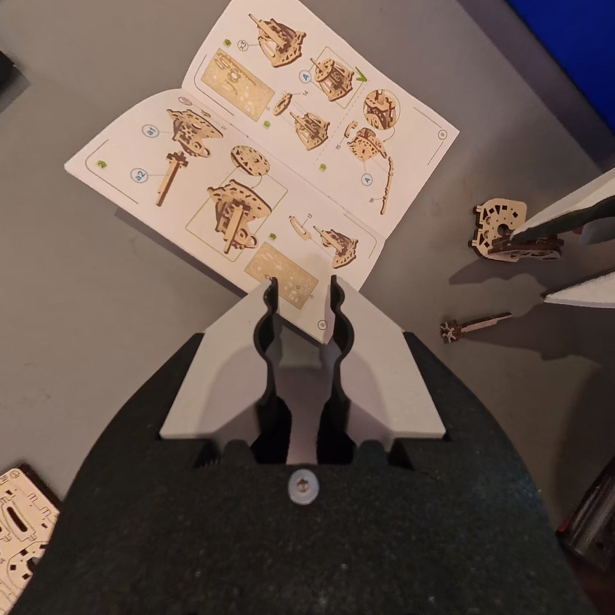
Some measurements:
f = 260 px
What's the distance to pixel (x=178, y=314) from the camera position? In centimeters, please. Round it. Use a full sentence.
The camera sees pixel (x=178, y=314) at a depth of 17cm.
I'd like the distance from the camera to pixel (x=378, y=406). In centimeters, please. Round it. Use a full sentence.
The z-distance from the camera to pixel (x=378, y=406) is 7cm.
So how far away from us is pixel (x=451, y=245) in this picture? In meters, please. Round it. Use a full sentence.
The depth of pixel (x=451, y=245) is 0.19m.
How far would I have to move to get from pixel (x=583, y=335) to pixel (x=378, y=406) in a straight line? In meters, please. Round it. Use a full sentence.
The direct distance between pixel (x=583, y=335) and pixel (x=378, y=406) works out to 0.25m.
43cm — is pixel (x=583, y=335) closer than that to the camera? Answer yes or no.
yes
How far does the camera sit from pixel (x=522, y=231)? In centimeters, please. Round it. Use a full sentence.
The depth of pixel (x=522, y=231) is 13cm.
